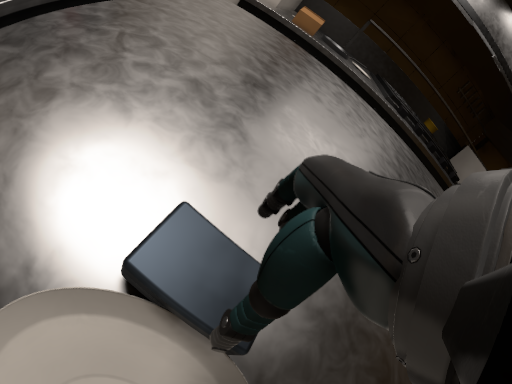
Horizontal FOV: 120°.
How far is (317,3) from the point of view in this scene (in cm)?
267.6

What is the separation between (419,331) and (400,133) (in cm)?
253.1

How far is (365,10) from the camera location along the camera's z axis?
118.99 inches

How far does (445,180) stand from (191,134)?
8.857ft

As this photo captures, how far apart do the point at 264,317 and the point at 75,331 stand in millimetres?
156

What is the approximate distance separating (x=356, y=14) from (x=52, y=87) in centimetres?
449.6

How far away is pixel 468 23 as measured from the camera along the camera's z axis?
156.3cm

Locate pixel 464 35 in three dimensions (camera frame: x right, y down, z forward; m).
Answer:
(2.753, -2.066, 1.917)

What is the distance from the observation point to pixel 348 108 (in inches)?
36.38

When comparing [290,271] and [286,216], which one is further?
[286,216]

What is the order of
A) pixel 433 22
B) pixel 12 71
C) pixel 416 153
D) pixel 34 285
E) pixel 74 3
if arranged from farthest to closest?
pixel 433 22
pixel 416 153
pixel 74 3
pixel 12 71
pixel 34 285

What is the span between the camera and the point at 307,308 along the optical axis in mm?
281

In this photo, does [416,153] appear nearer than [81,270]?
No

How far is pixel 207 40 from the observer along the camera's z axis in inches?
22.52

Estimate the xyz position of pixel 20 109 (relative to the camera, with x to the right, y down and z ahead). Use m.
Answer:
(-0.298, -0.104, 0.195)

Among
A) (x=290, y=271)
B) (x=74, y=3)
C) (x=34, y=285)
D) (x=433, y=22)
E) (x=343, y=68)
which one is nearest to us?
(x=290, y=271)

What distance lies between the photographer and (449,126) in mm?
3764

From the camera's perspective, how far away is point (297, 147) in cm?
48.5

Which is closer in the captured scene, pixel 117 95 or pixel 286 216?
pixel 286 216

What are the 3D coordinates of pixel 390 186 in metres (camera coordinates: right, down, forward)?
(0.043, -0.002, 0.070)

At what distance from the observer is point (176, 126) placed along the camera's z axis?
0.332 m

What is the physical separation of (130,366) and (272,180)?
0.312 meters

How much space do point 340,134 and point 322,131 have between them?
0.335 ft
